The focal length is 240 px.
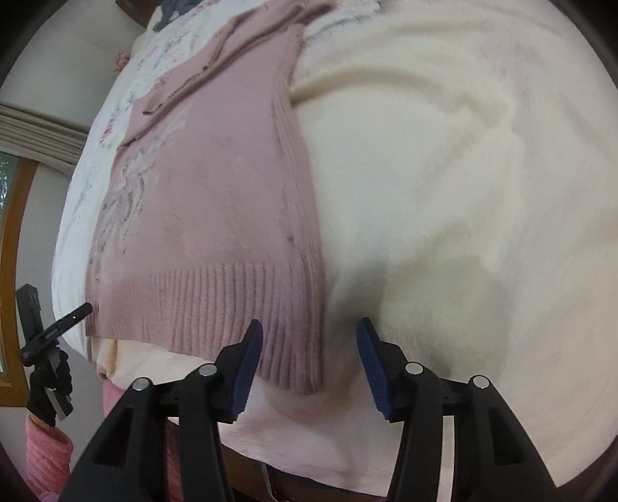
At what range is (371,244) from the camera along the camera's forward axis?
0.117 metres

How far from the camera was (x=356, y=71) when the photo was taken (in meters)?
0.130

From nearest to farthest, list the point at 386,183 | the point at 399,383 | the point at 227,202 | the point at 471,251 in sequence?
the point at 399,383 < the point at 471,251 < the point at 386,183 < the point at 227,202

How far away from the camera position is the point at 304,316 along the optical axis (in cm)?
12.6

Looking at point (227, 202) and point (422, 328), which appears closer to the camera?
point (422, 328)

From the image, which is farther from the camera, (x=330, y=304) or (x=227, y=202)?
(x=227, y=202)

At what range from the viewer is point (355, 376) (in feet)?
0.376

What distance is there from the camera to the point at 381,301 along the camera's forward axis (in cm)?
11.1

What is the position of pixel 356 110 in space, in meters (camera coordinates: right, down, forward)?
(0.029, -0.098, 0.129)

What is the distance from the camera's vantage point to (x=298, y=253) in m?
0.131

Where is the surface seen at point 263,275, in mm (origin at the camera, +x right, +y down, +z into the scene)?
(-28, 8, 140)

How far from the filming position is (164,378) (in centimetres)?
19.5

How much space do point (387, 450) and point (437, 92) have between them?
21.8 centimetres

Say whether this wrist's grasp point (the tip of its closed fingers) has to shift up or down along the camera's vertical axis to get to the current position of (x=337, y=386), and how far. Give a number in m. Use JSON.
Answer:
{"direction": "down", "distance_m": 0.032}

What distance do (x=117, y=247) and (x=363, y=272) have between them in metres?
0.326

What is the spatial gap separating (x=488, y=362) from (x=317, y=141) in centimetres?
15.9

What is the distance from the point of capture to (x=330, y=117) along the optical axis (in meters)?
0.135

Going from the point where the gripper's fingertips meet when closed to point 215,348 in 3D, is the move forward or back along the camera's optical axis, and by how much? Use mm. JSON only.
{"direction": "forward", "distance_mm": 24}

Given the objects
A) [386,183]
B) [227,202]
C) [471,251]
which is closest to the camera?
[471,251]

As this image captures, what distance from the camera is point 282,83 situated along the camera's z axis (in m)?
0.154

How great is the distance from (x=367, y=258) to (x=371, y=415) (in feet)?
0.280

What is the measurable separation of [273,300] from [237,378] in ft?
0.210

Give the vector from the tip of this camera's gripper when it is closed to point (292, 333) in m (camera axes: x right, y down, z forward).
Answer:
(-0.011, 0.003, -0.001)

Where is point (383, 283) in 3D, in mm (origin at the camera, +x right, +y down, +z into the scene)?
(35, 10, 111)

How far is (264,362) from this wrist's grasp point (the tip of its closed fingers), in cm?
3.8

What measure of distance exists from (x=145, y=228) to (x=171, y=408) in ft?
0.762

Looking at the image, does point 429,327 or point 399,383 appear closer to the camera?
point 399,383
